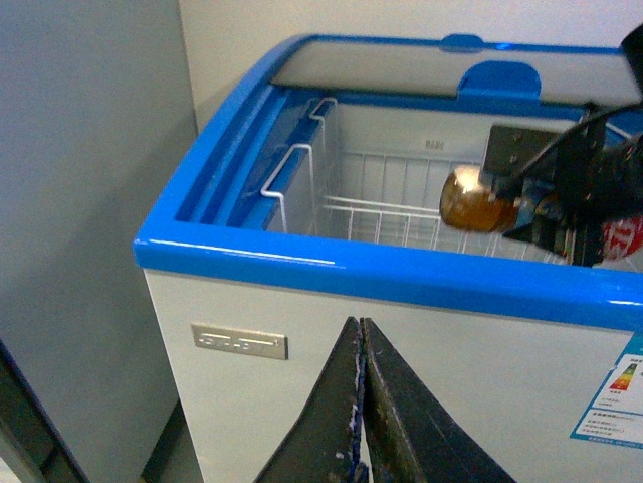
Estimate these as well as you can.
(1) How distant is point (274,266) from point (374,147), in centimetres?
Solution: 54.3 centimetres
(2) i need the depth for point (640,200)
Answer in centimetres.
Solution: 24.0 centimetres
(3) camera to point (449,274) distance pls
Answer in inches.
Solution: 9.3 inches
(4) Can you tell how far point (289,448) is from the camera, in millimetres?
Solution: 60 millimetres
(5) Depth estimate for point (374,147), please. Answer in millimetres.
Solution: 738 millimetres
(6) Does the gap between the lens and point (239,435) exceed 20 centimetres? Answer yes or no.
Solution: Yes
